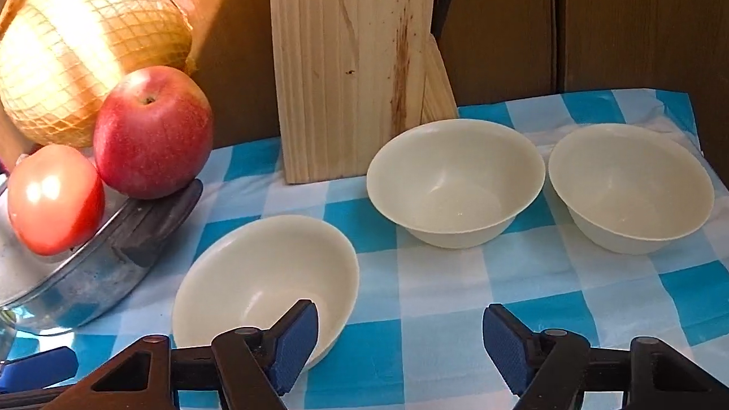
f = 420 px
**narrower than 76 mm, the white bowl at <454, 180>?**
No.

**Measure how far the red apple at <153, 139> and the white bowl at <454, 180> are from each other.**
Around 205 mm.

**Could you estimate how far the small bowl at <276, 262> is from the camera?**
Around 258 mm.

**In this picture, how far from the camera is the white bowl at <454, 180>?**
Around 305 mm.

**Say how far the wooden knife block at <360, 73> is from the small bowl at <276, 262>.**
Around 141 mm.

